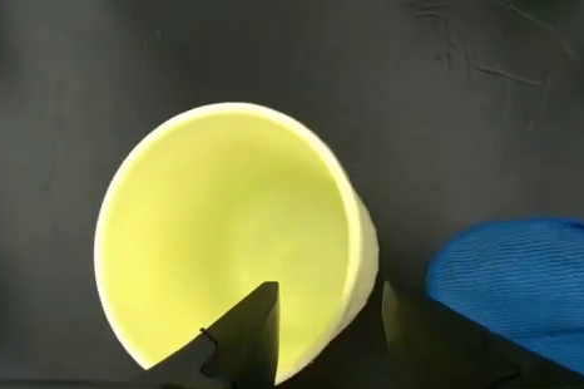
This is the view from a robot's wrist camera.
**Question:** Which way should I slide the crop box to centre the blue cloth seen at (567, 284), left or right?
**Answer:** right

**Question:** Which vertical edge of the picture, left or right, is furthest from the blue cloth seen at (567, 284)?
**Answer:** left

